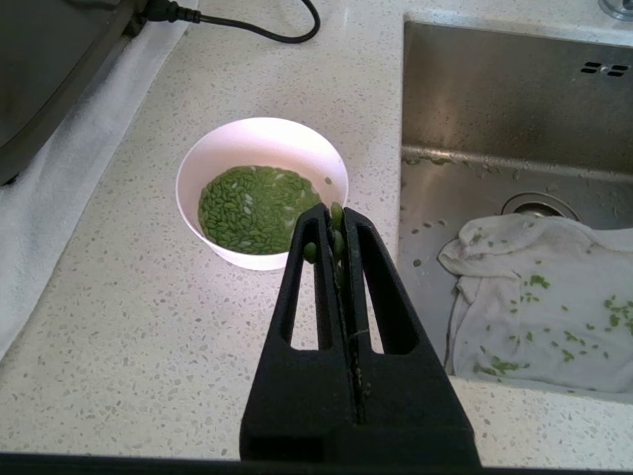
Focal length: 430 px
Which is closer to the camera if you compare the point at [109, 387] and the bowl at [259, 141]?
The point at [109, 387].
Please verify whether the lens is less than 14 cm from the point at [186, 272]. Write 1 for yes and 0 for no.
0
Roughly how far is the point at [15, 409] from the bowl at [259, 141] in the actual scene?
24.3 cm.
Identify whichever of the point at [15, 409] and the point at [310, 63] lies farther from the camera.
The point at [310, 63].
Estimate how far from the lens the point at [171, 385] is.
27.0 cm.
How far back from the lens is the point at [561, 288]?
54.1 cm.
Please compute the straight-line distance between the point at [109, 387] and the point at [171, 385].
3.9 cm.
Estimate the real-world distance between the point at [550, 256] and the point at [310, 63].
37.9 cm.
